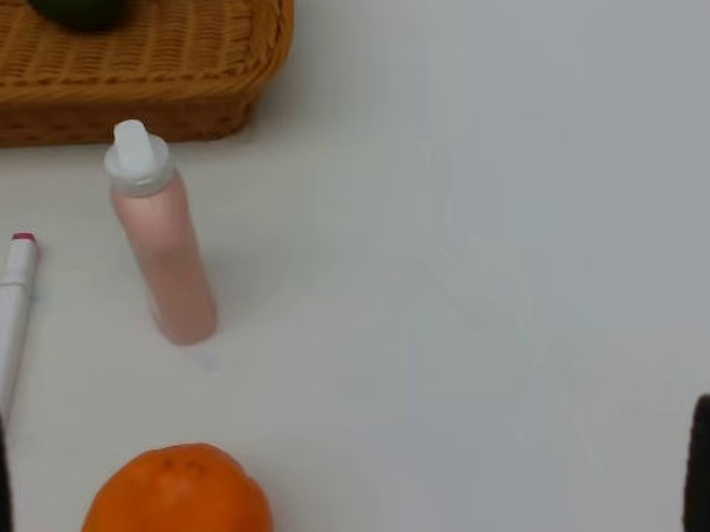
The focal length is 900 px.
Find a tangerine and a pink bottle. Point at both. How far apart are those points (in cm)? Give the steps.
Tangerine: at (177, 508), depth ≈ 33.9 cm
Pink bottle: at (159, 245), depth ≈ 37.8 cm
Gap in the image plane ≈ 9.8 cm
Depth gap = 37.8 - 33.9 = 3.9 cm
Straight-line distance = √(gap in the image plane² + depth gap²) = √(9.8² + 3.9²) = 10.5 cm
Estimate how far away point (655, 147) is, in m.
0.52
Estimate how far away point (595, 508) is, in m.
0.38
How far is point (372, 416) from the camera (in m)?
0.42
